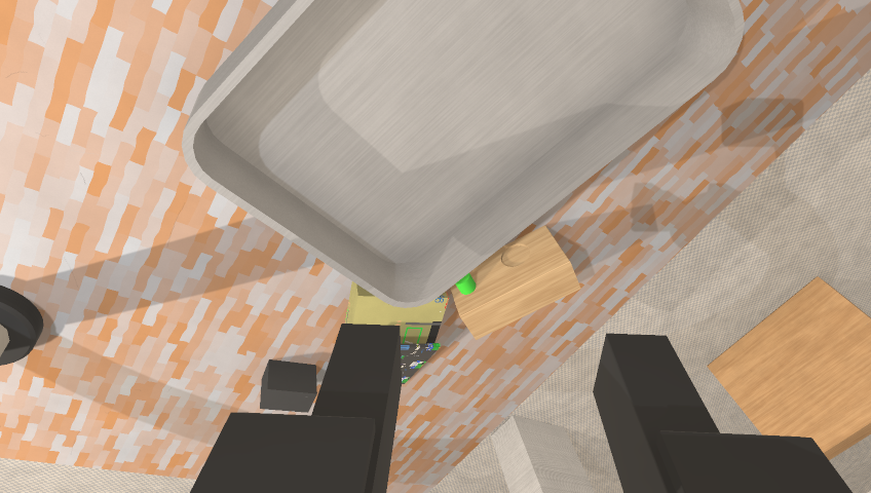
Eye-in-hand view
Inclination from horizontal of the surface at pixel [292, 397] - 0°
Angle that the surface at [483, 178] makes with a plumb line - 90°
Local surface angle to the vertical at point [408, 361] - 65°
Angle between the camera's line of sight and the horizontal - 51°
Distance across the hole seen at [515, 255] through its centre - 3.1 cm
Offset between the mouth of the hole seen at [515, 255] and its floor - 0.3 cm
